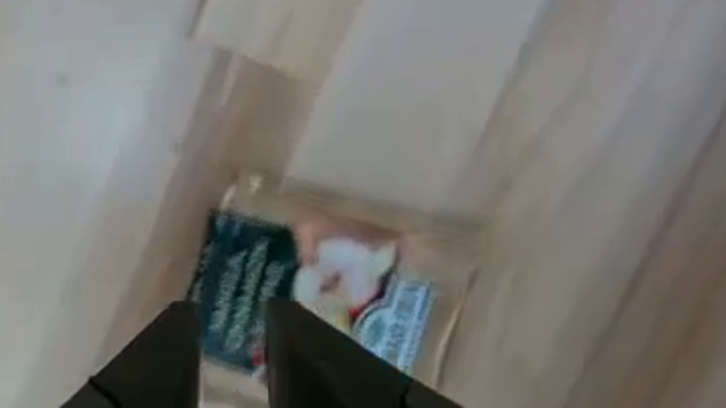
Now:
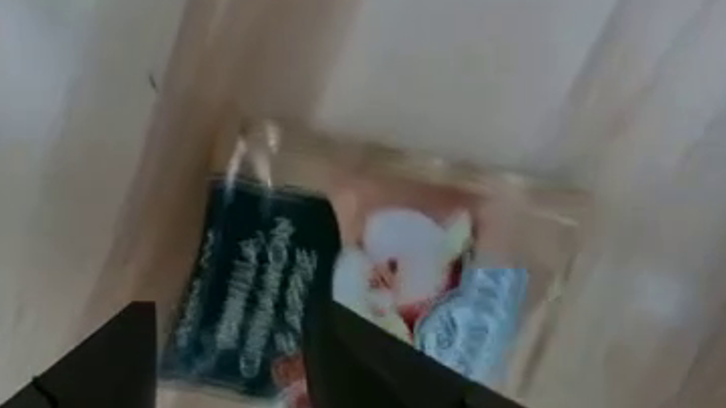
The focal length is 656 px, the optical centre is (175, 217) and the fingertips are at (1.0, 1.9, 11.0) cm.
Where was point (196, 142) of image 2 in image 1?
[201, 188]
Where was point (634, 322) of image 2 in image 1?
[529, 336]
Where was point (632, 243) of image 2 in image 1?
[519, 272]
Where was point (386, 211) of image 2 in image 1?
[333, 238]
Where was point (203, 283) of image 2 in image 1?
[201, 285]
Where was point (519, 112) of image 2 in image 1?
[430, 170]
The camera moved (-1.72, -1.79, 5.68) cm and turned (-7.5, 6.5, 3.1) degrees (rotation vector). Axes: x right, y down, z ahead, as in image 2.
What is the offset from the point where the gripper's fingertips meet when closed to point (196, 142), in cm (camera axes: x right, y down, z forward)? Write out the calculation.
Match in image 1: (201, 188)
Lens distortion: small
Without the rotation = (201, 188) rotated by (7.5, -6.5, -3.1) degrees = (122, 101)
Shift in x = 122 − 196 = -74 px
Pixels from centre = 122 − 175 = -53 px
Depth = (focal length × move right − pixels from centre × move ahead) ÷ shift = (656 × (-1.72) − (-53) × 5.68) ÷ (-74) = (-1128.32 − (-301.04)) ÷ (-74) = -827.28 ÷ (-74) = 11.2 cm
Right of the camera = (x − centre x) × depth ÷ focal length = (196 − 175) × 11.2 ÷ 656 = 0.4 cm
Down from the camera = (y − centre y) × depth ÷ focal length = (142 − 217) × 11.2 ÷ 656 = -1.3 cm
From the fingertips = (right, down, depth) − fingertips = (0.4, -1.3, 11.2) − (1.0, 1.9, 11.0) = (-0.6, -3.2, 0.2) cm
Between the fingers? no
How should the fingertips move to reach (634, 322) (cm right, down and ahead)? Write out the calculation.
Match in image 1: (529, 336)
Lens distortion: small
Without the rotation = (529, 336) rotated by (7.5, -6.5, -3.1) degrees = (438, 229)
Shift in x = 438 − 634 = -196 px
Pixels from centre = 438 − 175 = 263 px
Depth = (focal length × move right − pixels from centre × move ahead) ÷ shift = (656 × (-1.72) − 263 × 5.68) ÷ (-196) = (-1128.32 − 1493.84) ÷ (-196) = -2622.16 ÷ (-196) = 13.4 cm
Right of the camera = (x − centre x) × depth ÷ focal length = (634 − 175) × 13.4 ÷ 656 = 9.4 cm
Down from the camera = (y − centre y) × depth ÷ focal length = (322 − 217) × 13.4 ÷ 656 = 2.1 cm
From the fingertips = (right, down, depth) − fingertips = (9.4, 2.1, 13.4) − (1.0, 1.9, 11.0) = (8.4, 0.2, 2.4) cm
Between the fingers? no
